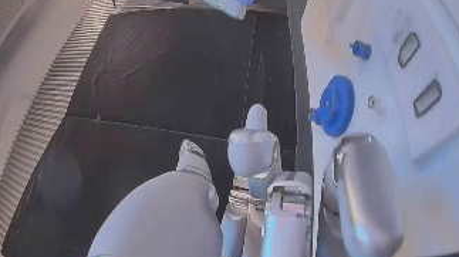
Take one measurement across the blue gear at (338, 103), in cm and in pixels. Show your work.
True size ≈ 5.8 cm
Endpoints: (324, 130), (350, 81)
Size in the image = √((350 - 324)² + (130 - 81)²) = 55 px
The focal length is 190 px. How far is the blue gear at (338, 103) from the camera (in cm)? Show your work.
Distance = focal length · true size / size in the image = 190 · 5.8 / 55 = 20.0 cm
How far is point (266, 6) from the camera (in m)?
1.131
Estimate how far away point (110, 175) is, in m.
0.792
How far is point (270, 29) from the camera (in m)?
1.023
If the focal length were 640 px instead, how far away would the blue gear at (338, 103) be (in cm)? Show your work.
Distance = focal length · true size / size in the image = 640 · 5.8 / 55 = 67.5 cm
